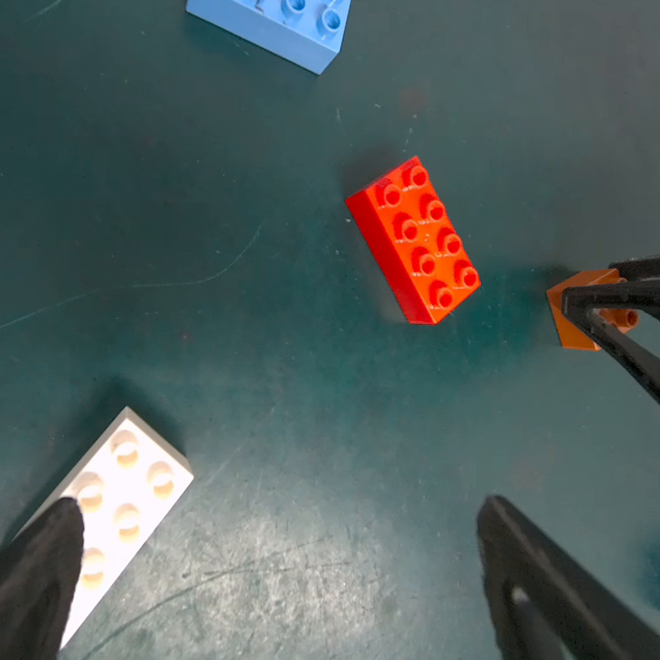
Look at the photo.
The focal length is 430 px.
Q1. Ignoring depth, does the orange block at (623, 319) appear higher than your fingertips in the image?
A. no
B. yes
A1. B

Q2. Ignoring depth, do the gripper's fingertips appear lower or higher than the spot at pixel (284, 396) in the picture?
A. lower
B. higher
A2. A

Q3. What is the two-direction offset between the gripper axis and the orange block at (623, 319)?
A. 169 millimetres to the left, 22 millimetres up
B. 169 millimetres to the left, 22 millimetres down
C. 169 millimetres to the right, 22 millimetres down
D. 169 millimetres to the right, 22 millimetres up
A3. C

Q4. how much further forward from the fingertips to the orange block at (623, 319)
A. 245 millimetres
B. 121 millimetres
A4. B

